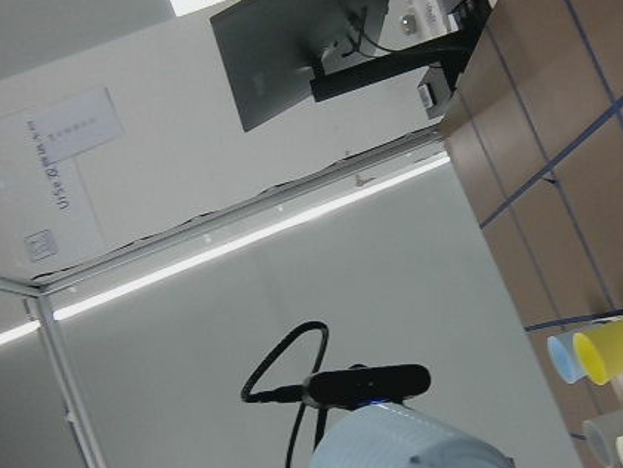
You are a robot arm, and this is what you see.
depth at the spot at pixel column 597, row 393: 114.8 centimetres
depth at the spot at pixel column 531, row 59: 93.6 centimetres
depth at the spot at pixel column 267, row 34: 114.7 centimetres
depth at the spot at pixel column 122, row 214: 270.0 centimetres
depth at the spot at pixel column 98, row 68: 279.0 centimetres
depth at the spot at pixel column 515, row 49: 97.1 centimetres
